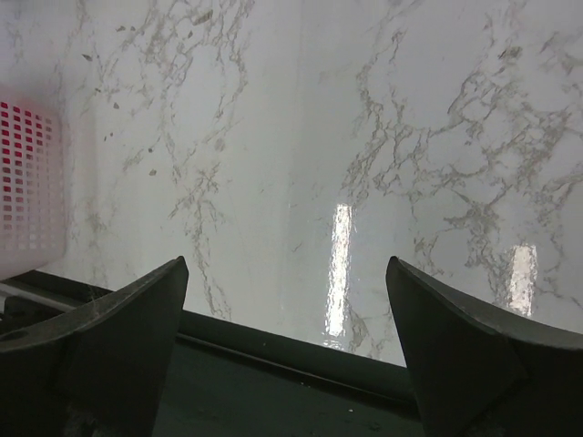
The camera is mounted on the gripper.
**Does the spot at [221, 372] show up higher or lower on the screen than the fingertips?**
Lower.

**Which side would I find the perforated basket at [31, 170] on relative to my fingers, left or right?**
left

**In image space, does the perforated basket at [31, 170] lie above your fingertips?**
Yes.

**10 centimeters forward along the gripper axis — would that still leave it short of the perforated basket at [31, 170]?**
Yes.

